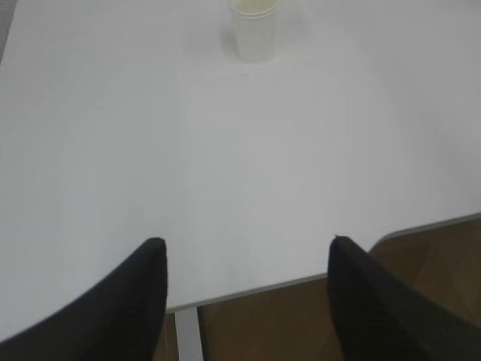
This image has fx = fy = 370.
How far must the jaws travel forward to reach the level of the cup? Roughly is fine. around 0.39m
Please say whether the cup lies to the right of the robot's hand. yes
